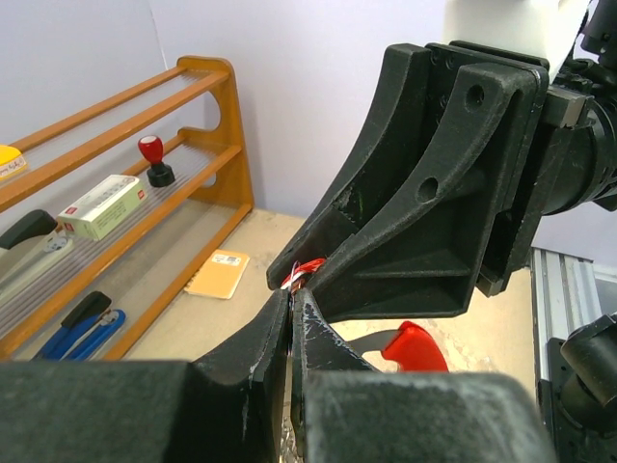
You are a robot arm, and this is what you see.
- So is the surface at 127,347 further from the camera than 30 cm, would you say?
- yes
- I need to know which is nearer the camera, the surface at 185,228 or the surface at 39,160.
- It looks like the surface at 39,160 is nearer.
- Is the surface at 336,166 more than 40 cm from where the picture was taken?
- yes
